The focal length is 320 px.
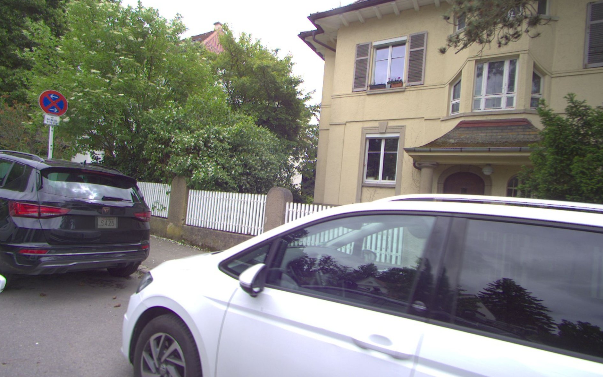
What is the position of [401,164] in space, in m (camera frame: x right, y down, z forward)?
(3.47, -0.81, 11.03)

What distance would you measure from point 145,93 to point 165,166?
205cm

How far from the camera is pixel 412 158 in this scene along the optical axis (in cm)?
1086

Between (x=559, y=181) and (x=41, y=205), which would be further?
(x=559, y=181)

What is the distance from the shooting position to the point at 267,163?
8.78m

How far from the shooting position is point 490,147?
8065mm

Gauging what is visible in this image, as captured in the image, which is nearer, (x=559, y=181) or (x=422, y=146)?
(x=559, y=181)

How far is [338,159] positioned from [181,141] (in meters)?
6.31

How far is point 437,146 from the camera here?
363 inches

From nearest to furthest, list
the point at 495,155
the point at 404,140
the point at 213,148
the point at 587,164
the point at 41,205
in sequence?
1. the point at 41,205
2. the point at 587,164
3. the point at 213,148
4. the point at 495,155
5. the point at 404,140

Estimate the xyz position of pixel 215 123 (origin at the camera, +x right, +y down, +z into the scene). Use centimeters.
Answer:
(-226, -164, 835)

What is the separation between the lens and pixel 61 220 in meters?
3.62

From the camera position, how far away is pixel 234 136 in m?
8.25

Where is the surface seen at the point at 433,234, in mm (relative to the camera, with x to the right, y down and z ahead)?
(638, 213, 1521)

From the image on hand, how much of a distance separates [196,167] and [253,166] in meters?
1.42

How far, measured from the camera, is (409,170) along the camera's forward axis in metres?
10.9

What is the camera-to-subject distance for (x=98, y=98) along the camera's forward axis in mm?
7502

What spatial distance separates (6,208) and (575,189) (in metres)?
7.62

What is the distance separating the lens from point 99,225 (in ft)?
12.9

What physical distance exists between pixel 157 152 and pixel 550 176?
8813 mm

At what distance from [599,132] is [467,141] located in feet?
14.9

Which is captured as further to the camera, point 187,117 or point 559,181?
point 187,117

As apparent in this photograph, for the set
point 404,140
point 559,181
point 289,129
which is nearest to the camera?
point 559,181
